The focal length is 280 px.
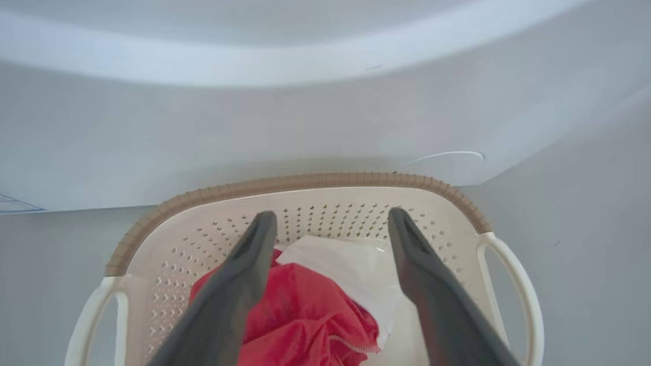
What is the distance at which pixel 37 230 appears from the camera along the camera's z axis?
1.028 feet

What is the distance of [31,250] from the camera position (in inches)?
12.00

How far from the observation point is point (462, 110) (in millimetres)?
230

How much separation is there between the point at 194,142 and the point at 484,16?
8.28 inches

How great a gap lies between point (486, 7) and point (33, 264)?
463mm

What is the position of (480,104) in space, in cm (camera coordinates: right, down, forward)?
(12.7, -6.4, 22.3)

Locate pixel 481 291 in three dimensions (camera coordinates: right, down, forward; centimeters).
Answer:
(11.5, 8.0, 19.6)

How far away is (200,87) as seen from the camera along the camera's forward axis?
16.9 cm

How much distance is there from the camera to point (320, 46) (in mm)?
159

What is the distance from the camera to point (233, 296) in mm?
71

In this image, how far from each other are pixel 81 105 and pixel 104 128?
2.7 centimetres

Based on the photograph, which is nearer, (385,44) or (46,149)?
(385,44)

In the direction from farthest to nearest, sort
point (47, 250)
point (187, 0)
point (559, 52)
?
1. point (47, 250)
2. point (559, 52)
3. point (187, 0)

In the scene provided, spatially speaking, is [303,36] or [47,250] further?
[47,250]

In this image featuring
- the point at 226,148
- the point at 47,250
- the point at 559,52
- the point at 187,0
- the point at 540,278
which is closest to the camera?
the point at 187,0

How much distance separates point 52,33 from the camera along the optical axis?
0.450ft

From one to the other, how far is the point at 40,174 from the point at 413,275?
12.59 inches

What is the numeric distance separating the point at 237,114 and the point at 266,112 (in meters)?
0.02

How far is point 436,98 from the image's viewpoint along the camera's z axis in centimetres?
20.9

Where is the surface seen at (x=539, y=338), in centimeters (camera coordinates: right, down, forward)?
(12.4, 9.0, 14.9)

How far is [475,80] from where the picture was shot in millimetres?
193

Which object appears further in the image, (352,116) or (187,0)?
(352,116)
